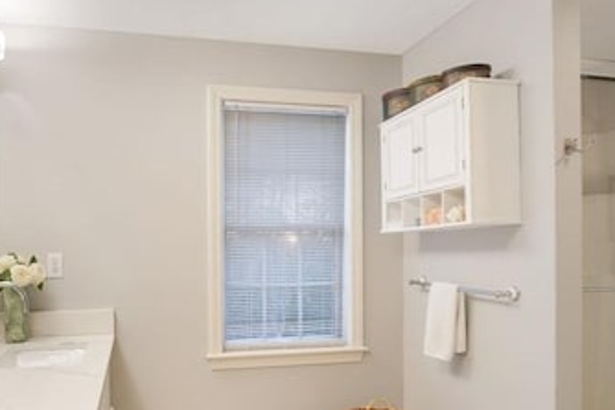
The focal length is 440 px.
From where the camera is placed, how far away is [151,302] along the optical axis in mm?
2073

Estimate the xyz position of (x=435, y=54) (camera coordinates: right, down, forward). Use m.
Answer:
(0.59, -0.74, 2.45)

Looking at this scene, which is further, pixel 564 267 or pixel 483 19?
pixel 483 19

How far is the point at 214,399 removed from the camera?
2140 millimetres

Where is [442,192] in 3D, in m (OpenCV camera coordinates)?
(0.53, -0.04, 2.00)

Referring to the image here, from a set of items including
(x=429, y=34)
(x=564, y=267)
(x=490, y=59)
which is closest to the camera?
(x=564, y=267)

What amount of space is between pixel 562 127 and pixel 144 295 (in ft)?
6.12

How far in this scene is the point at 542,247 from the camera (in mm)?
1795

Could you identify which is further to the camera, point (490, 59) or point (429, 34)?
point (429, 34)

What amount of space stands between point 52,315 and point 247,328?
994mm

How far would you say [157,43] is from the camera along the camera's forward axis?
2.20 meters

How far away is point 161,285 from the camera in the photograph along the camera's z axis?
2097mm

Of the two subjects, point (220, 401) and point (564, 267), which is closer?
point (564, 267)

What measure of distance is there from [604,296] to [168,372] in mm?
2067

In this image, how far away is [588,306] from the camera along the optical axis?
222 cm

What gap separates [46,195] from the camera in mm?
1937

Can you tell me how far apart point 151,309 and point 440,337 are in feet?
4.50

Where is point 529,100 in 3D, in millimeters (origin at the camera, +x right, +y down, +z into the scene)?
(800, -379, 1905)

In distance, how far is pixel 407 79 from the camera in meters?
2.68

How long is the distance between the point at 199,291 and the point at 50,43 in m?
1.42

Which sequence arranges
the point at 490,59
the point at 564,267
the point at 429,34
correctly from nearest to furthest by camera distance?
the point at 564,267
the point at 490,59
the point at 429,34

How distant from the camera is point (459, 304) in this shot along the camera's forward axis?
2.10m

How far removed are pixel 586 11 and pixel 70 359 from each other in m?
2.71
